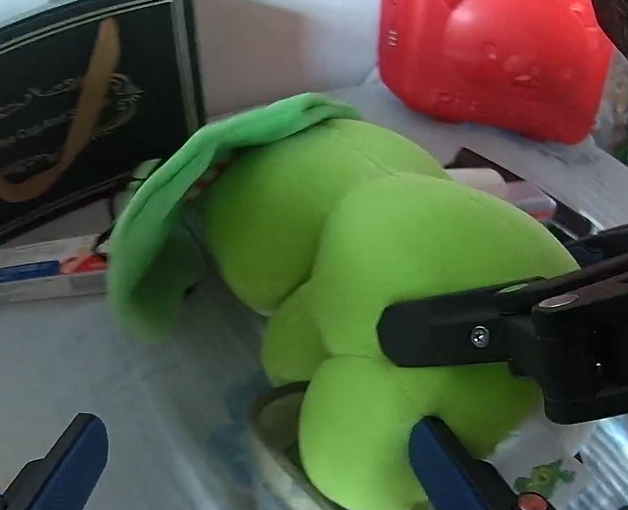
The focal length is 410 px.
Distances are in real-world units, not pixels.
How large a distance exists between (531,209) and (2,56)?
0.39 meters

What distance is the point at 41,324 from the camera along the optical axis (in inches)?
8.94

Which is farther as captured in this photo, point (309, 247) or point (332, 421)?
point (309, 247)

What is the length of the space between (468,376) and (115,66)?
30.9 cm

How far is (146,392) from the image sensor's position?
20.1cm

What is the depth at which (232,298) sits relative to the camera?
0.836 feet

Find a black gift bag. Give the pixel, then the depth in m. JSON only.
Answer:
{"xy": [38, 131], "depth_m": 0.249}

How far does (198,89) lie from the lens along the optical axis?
328 millimetres

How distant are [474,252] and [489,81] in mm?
391

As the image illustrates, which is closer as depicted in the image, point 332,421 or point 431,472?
point 431,472

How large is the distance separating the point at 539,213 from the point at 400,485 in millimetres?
237

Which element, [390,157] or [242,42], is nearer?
[390,157]

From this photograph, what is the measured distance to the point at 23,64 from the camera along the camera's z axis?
0.701 ft

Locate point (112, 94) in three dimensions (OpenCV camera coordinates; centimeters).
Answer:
(-15.3, -13.2, 27.6)

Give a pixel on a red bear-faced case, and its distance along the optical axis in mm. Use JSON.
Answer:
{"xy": [491, 33], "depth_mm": 362}

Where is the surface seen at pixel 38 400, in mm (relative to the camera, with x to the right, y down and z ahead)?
(-162, 83, 187)

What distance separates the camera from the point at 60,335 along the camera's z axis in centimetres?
22.2

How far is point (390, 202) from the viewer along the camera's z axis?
13.0 centimetres

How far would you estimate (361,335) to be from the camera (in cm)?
12.3
